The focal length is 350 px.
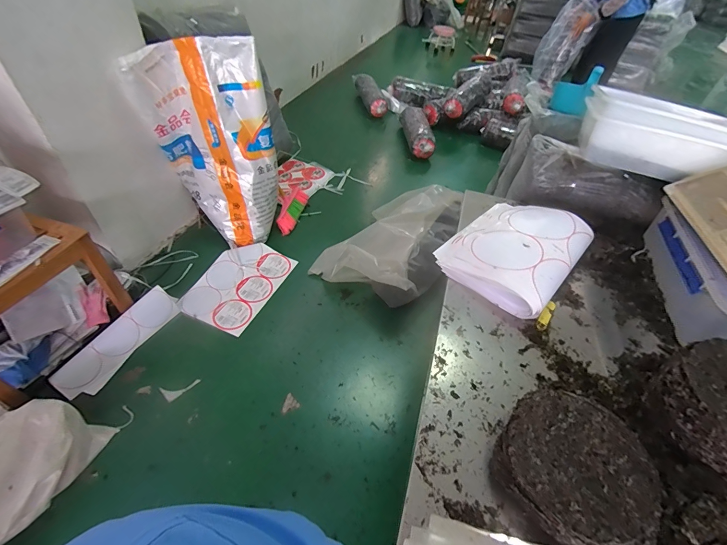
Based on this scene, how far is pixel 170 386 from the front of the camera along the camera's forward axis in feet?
4.004

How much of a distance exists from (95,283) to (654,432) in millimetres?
1713

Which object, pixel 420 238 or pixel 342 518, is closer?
pixel 342 518

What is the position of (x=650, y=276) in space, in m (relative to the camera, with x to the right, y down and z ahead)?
(0.691, 0.009, 0.839)

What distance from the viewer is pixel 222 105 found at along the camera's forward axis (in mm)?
1349

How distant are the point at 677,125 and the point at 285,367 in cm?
132.3

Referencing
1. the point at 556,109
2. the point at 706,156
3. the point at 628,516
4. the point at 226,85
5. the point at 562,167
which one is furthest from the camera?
the point at 226,85

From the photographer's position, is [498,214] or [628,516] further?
[498,214]

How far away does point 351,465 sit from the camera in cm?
110.3

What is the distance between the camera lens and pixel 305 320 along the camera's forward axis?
1.465 metres

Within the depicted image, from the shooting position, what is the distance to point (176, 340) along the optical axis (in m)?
1.334

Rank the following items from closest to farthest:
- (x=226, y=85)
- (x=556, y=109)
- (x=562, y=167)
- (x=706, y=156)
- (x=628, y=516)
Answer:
1. (x=628, y=516)
2. (x=706, y=156)
3. (x=562, y=167)
4. (x=556, y=109)
5. (x=226, y=85)

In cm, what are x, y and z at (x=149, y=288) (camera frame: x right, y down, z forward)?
(-89.4, 6.5, 146.0)

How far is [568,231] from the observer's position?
0.853 m

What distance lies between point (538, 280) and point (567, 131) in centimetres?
63.4

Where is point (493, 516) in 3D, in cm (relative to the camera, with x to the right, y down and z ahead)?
(18.6, 35.0, 50.0)

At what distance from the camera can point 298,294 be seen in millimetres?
1528

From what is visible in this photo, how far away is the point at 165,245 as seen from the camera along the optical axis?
5.438 ft

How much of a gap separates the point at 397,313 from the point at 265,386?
599 mm

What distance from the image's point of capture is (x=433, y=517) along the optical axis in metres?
0.489

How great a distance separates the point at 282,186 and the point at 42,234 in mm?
1108

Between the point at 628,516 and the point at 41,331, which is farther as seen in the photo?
the point at 41,331

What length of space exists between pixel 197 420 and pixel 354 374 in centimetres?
54.6
